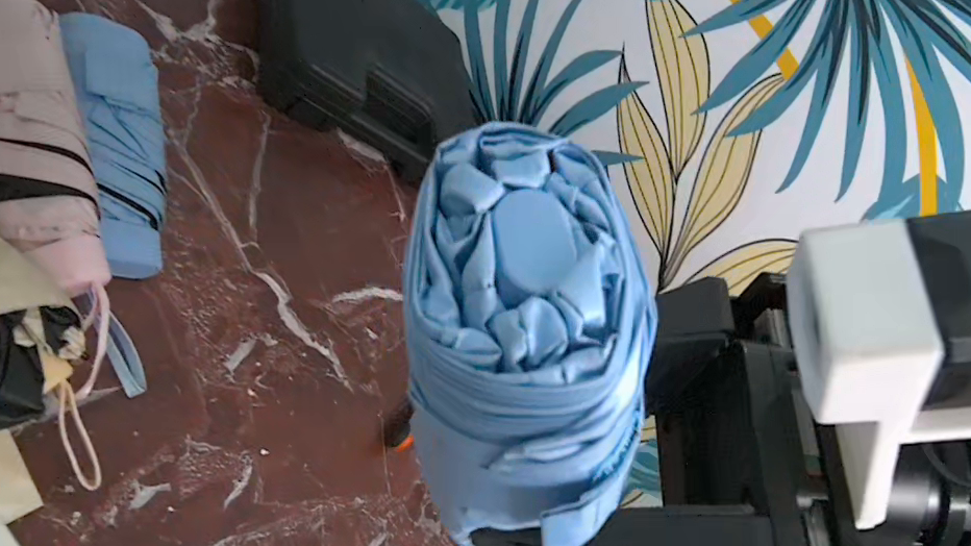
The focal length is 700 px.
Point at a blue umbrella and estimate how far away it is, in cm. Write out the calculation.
Pixel: (528, 290)
Edges: (523, 126), (539, 528)
Span in pixels = √((539 − 523)² + (528 − 126)²) = 402 px
Real span ≈ 8.0 cm
Depth = focal length × real span / span in pixels = 700 × 8.0 / 402 = 13.9 cm
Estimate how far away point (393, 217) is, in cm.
69.7
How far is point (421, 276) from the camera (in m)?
0.137
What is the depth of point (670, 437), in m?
0.244
